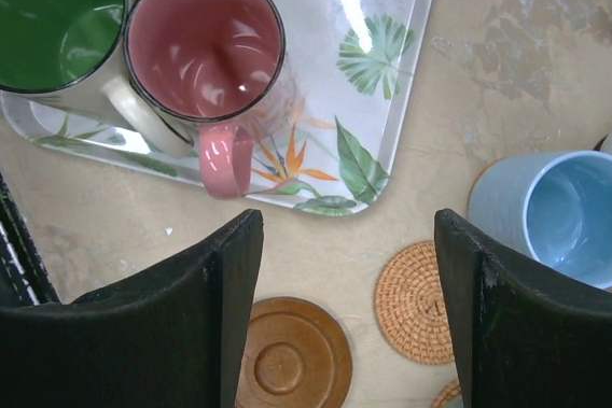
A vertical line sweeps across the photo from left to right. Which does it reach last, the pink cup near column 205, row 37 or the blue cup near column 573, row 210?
the blue cup

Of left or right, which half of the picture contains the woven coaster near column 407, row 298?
right

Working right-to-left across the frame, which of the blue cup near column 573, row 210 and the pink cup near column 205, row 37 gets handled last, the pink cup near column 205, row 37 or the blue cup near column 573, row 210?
the pink cup

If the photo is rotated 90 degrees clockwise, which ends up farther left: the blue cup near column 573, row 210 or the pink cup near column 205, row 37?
the blue cup

